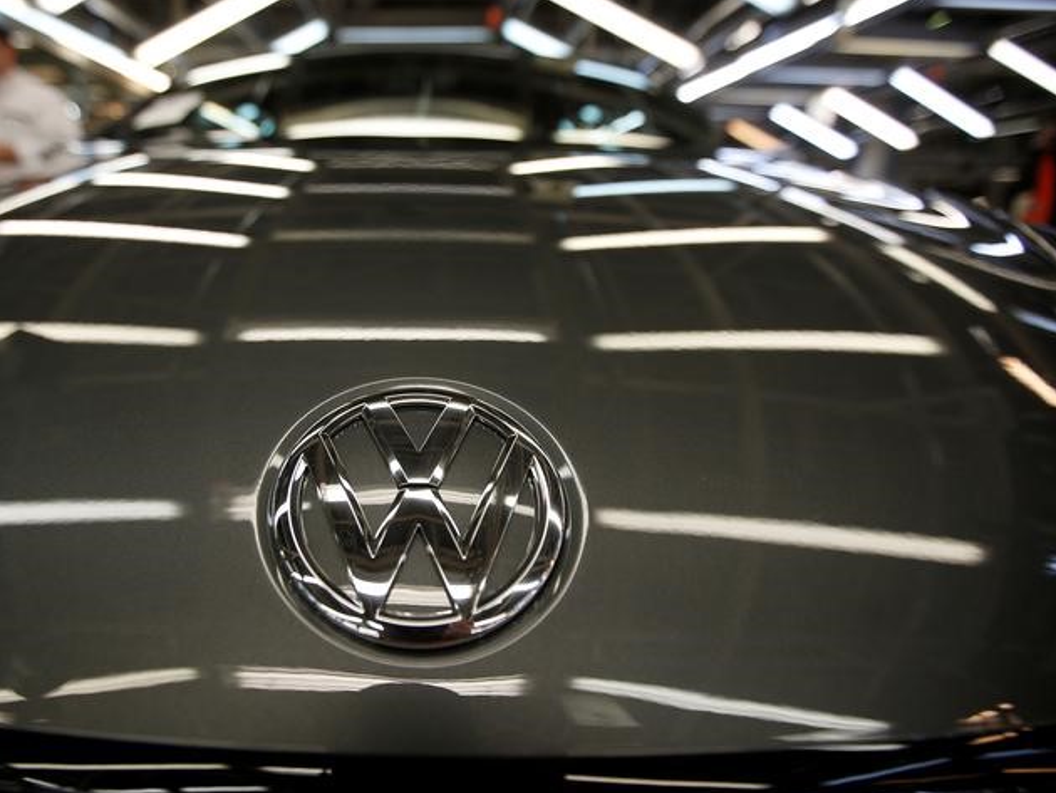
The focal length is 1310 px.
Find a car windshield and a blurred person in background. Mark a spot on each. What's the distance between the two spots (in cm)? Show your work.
Car windshield: at (414, 101), depth ≈ 298.4 cm
Blurred person in background: at (7, 111), depth ≈ 448.6 cm
Gap in the image plane ≈ 143.0 cm
Depth gap = 448.6 - 298.4 = 150.2 cm
Total distance = √(gap in the image plane² + depth gap²) = √(143.0² + 150.2²) = 207.4 cm
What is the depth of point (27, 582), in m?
1.531
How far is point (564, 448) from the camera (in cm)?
161.1
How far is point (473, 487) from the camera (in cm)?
155.8
